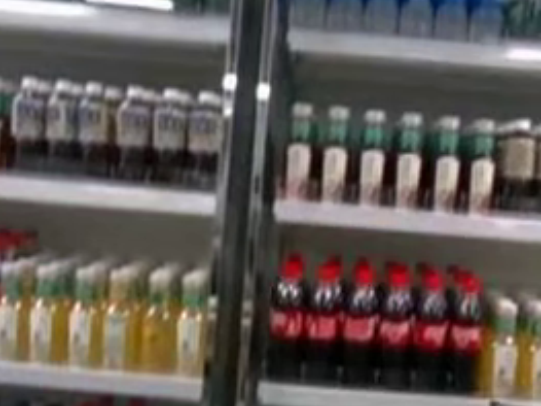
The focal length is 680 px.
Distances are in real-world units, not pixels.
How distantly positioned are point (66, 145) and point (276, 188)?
42.8 centimetres

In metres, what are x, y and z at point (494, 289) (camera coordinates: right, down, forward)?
(0.540, 0.206, 1.580)

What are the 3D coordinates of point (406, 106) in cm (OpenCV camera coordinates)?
(32.7, -22.7, 162.9)

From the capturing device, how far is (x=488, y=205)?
4.370 ft

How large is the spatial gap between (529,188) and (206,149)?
2.139 feet

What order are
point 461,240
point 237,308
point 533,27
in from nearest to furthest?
point 237,308 < point 533,27 < point 461,240

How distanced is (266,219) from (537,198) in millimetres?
546

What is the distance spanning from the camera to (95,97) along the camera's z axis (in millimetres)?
1435

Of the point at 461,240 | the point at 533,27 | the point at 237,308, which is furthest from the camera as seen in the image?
the point at 461,240

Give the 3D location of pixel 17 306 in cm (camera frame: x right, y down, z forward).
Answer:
(-49.2, 20.5, 138.3)

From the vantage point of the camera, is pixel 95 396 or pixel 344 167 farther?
pixel 95 396

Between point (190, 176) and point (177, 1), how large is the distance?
1.172 feet

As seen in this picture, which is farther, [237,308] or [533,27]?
[533,27]

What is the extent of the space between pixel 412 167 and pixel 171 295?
1.778ft

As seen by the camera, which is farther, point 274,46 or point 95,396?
point 95,396

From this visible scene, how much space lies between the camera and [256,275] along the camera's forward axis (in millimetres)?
1245

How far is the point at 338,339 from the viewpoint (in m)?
1.324

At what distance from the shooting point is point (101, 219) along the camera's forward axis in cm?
168.2

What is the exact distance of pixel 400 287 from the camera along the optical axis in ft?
4.354

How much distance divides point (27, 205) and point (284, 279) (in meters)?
0.710

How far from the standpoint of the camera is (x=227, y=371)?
1.236 m

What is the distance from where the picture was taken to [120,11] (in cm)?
143.5

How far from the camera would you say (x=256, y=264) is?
4.092ft
